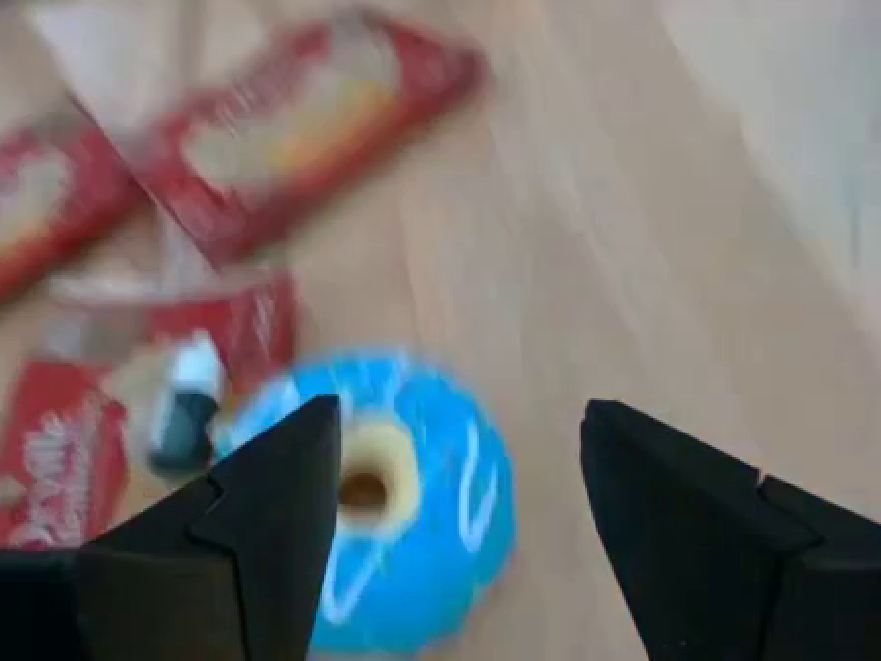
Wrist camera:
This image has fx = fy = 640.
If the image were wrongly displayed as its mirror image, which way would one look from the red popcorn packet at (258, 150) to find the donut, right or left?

left

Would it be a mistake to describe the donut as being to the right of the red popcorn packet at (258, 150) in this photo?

no

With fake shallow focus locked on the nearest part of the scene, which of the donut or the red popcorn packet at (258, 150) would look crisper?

the donut

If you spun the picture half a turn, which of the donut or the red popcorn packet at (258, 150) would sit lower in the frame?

the red popcorn packet

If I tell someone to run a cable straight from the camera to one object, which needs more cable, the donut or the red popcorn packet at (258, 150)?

the red popcorn packet

